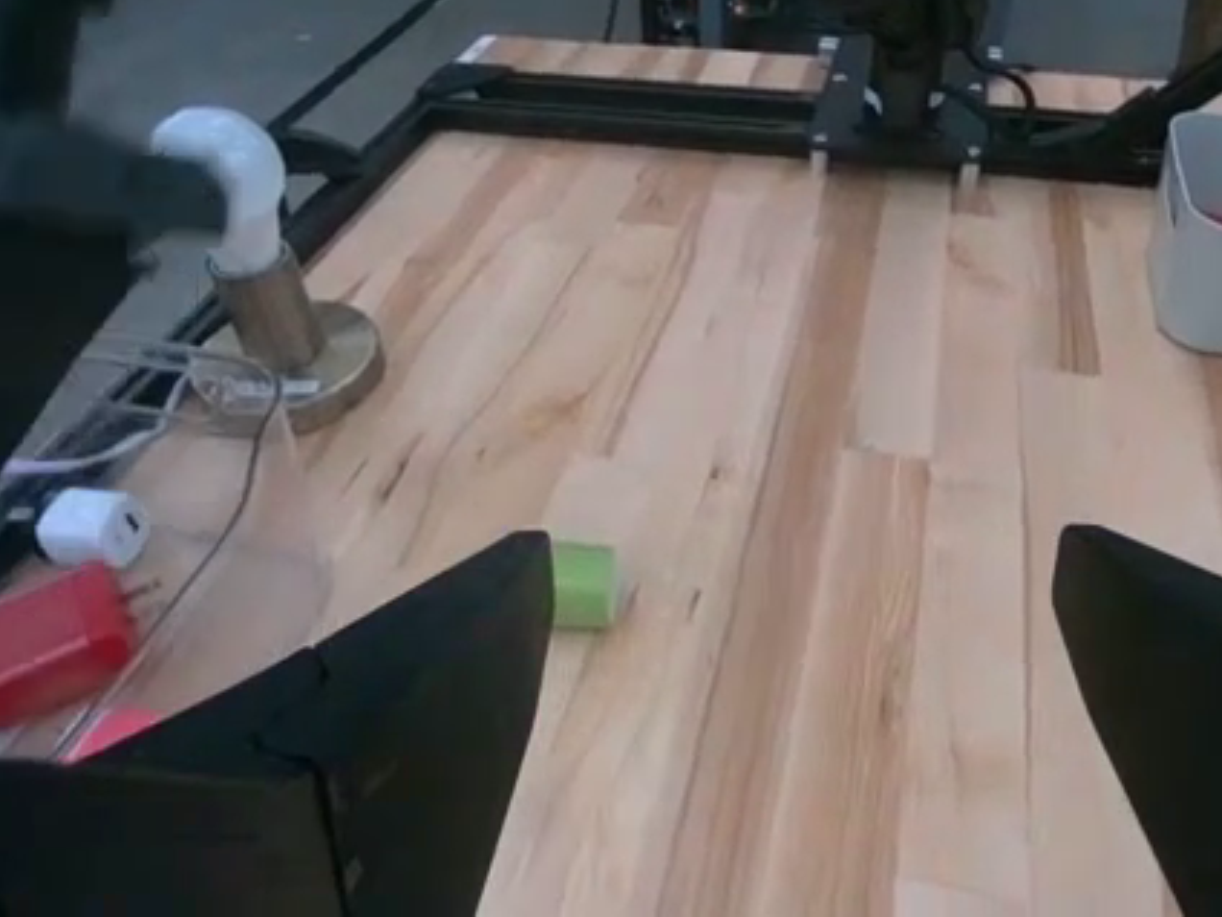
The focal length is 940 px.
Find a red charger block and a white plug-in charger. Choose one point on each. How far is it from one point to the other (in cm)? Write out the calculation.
Red charger block: at (38, 647), depth ≈ 35.9 cm
White plug-in charger: at (96, 523), depth ≈ 40.5 cm
Difference in the image plane ≈ 4.3 cm
Depth difference = 40.5 - 35.9 = 4.6 cm
Straight-line distance = sqrt(difference in the image plane^2 + depth difference^2) = sqrt(4.3^2 + 4.6^2) = 6.3 cm
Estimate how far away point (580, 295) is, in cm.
58.8
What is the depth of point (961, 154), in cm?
67.4
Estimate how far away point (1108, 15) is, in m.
2.98
